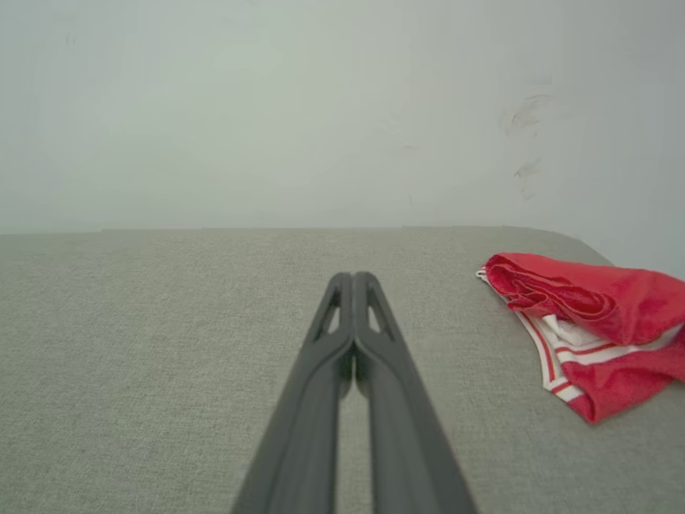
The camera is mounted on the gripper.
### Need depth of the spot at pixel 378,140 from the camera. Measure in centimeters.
Roughly 65.9 centimeters

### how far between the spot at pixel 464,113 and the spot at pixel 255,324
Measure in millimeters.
Roughly 514 millimeters

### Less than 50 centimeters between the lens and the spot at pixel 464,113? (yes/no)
No

